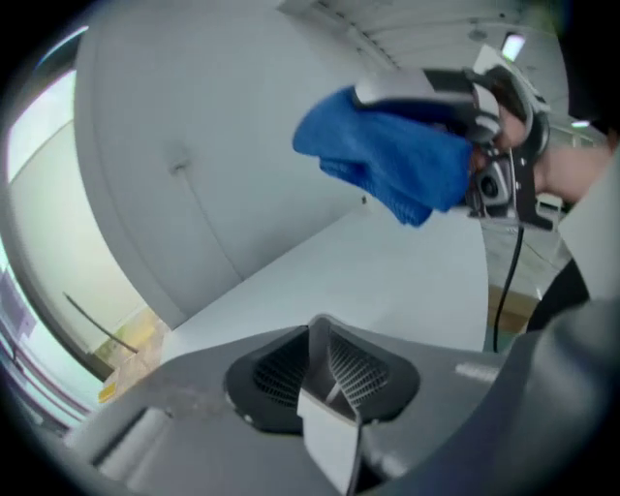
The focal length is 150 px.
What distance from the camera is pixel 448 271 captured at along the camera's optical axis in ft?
0.944

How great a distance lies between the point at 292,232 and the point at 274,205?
16.1 cm

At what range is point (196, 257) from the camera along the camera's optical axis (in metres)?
0.463

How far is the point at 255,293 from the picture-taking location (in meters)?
0.478

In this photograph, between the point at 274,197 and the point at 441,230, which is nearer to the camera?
the point at 441,230

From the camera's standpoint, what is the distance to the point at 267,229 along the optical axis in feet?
2.113

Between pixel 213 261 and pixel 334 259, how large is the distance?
46.6cm

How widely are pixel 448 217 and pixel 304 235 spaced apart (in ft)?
2.223

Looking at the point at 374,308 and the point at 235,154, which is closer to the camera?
the point at 374,308

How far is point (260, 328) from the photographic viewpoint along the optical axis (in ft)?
1.139

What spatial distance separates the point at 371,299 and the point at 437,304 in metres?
0.144

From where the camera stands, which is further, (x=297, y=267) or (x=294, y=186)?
(x=294, y=186)

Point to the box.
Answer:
[329,437]

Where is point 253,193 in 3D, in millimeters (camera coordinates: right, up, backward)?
(-255, 245, -560)

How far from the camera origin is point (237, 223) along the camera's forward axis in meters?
0.548

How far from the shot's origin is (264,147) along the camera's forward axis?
534 millimetres

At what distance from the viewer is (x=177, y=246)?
1.346 feet

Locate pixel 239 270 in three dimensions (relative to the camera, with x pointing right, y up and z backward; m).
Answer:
(-0.324, -0.082, -0.592)
